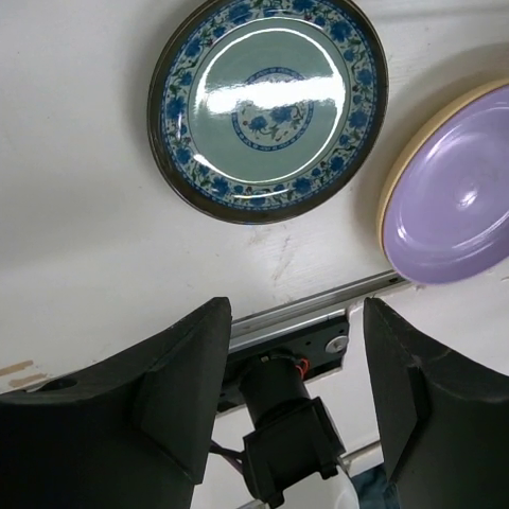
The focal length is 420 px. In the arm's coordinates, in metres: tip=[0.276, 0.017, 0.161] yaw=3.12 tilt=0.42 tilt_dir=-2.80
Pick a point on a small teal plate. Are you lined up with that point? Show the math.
Small teal plate: pixel (268, 90)
Spot straight below the gripper: (205, 134)
Error right in the picture: about 0.042 m
Error up in the picture: about 0.020 m
Picture right, in the arm's axes = (cos(yaw), sin(yaw)) = (cos(3.12), sin(3.12)) = (-1.000, 0.022)
Picture up, in the arm's axes = (-sin(yaw), cos(yaw)) = (-0.022, -1.000)
Move = error right * picture right + error up * picture up = 0.042 * (-1.000, 0.022) + 0.020 * (-0.022, -1.000) = (-0.042, -0.019) m
Target = tip + move = (0.276, 0.017) + (-0.042, -0.019) = (0.234, -0.002) m
Distance to move = sqrt((-0.042)^2 + (-0.019)^2) = 0.046 m
Lined up (within 0.02 m)? 0.046 >= 0.02, so no
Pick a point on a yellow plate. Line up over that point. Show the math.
Yellow plate: pixel (457, 105)
Spot straight below the gripper: (205, 134)
Error right in the picture: about 0.172 m
Error up in the picture: about -0.003 m
Picture right, in the arm's axes = (cos(yaw), sin(yaw)) = (cos(3.12), sin(3.12)) = (-1.000, 0.022)
Picture up, in the arm's axes = (-sin(yaw), cos(yaw)) = (-0.022, -1.000)
Move = error right * picture right + error up * picture up = 0.172 * (-1.000, 0.022) + (-0.003) * (-0.022, -1.000) = (-0.172, 0.007) m
Target = tip + move = (0.276, 0.017) + (-0.172, 0.007) = (0.104, 0.024) m
Distance to move = sqrt((-0.172)^2 + 0.007^2) = 0.172 m
Already lined up (within 0.02 m)? 0.172 >= 0.02, so no
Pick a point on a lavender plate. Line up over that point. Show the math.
Lavender plate: pixel (480, 188)
Spot straight below the gripper: (205, 134)
Error right in the picture: about 0.238 m
Error up in the picture: about -0.098 m
Picture right, in the arm's axes = (cos(yaw), sin(yaw)) = (cos(3.12), sin(3.12)) = (-1.000, 0.022)
Picture up, in the arm's axes = (-sin(yaw), cos(yaw)) = (-0.022, -1.000)
Move = error right * picture right + error up * picture up = 0.238 * (-1.000, 0.022) + (-0.098) * (-0.022, -1.000) = (-0.236, 0.103) m
Target = tip + move = (0.276, 0.017) + (-0.236, 0.103) = (0.040, 0.120) m
Distance to move = sqrt((-0.236)^2 + 0.103^2) = 0.257 m
Already lined up (within 0.02 m)? 0.257 >= 0.02, so no
